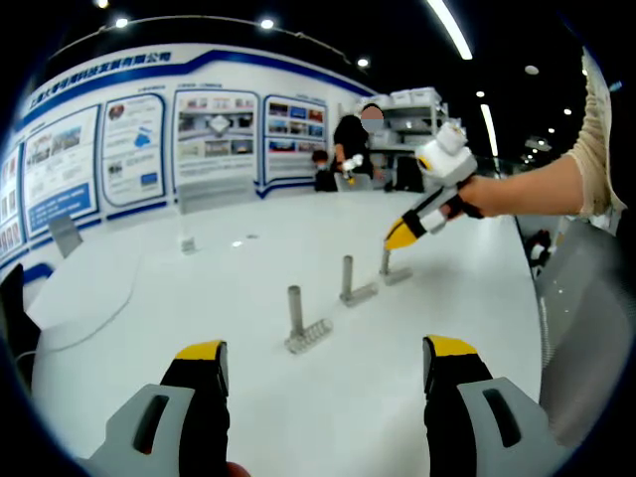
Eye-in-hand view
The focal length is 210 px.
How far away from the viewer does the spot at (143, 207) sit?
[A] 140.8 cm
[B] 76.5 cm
[A]
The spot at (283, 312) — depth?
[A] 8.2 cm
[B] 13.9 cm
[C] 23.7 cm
[C]
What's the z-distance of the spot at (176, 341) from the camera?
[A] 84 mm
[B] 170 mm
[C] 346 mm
[B]
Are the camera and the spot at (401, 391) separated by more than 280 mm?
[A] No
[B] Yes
[A]
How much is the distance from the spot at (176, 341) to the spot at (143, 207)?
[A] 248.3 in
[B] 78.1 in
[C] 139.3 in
[B]
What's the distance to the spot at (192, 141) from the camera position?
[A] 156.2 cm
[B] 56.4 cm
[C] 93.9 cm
[A]
